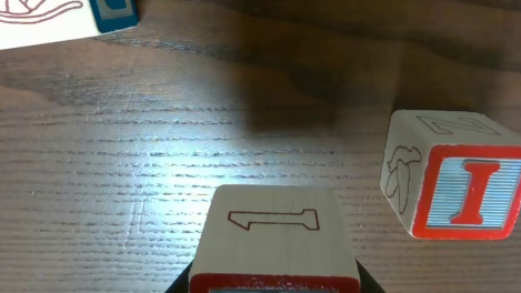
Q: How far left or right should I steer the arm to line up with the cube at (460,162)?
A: 0.051 meters to the right
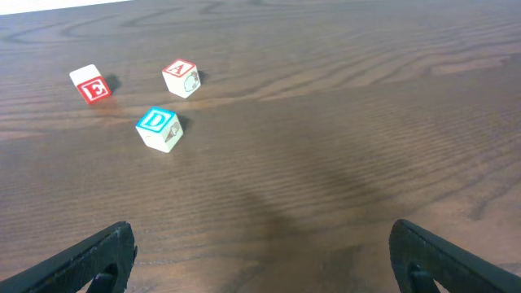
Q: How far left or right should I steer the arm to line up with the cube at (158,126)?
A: 0.097 meters to the left
